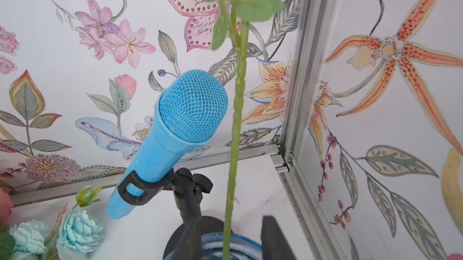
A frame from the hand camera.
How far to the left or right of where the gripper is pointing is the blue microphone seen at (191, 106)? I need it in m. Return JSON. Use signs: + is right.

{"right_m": -0.026}

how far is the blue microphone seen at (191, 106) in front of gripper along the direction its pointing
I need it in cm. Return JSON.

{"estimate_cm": 7.5}

